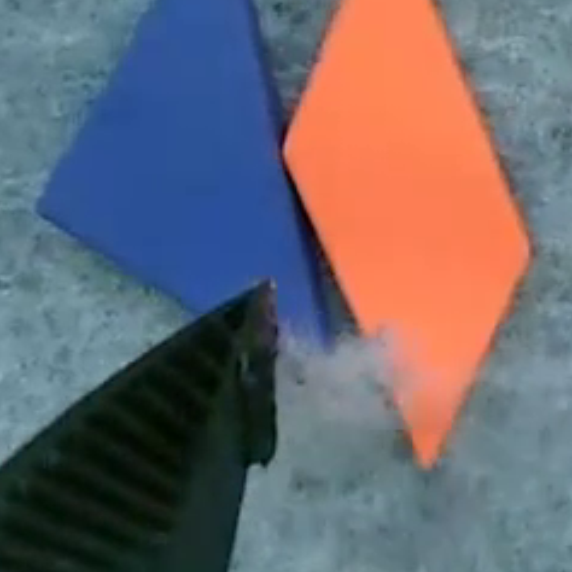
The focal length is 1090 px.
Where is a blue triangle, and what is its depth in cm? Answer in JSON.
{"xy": [172, 184], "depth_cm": 14.0}
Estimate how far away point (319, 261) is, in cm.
14.6
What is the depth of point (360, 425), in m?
0.15
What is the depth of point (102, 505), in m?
0.09
